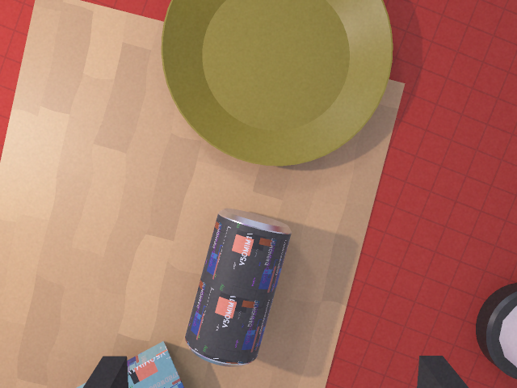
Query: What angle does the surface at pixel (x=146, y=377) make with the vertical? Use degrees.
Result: 70
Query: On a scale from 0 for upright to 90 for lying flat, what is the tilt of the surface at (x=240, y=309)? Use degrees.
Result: 80
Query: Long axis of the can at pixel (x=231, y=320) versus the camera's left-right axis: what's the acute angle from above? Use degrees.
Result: 75
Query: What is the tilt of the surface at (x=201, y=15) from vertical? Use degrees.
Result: 58
